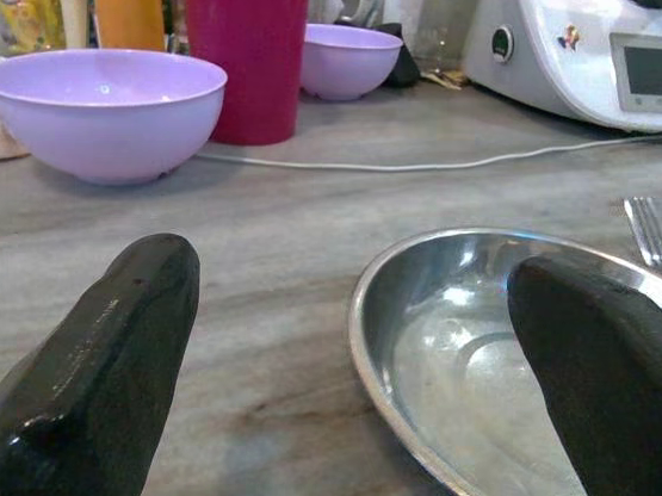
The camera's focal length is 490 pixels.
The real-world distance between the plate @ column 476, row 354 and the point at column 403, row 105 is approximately 389 millimeters.
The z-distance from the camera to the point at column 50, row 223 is 259 millimeters.
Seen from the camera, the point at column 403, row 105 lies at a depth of 532 millimeters.
